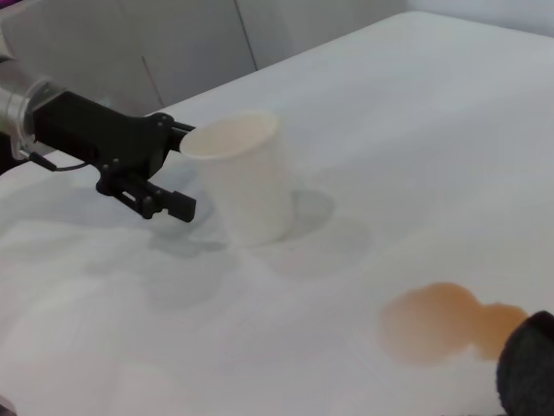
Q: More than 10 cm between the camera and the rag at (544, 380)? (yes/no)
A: yes
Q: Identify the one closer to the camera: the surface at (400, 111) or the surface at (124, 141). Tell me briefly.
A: Closer: the surface at (124, 141)
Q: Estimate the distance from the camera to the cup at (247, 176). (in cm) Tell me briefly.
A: Roughly 40.2 cm.
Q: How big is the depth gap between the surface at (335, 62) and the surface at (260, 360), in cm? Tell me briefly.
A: Around 41.4 cm, I think.
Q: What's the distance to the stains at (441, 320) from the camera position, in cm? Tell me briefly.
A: About 32.8 cm from the camera.
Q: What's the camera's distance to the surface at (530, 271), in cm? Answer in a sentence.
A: I'd estimate 34.3 cm.
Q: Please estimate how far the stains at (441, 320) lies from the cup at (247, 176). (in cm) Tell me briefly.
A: Roughly 15.9 cm in a straight line.
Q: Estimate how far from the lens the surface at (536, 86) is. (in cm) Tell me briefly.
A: 54.4 cm.
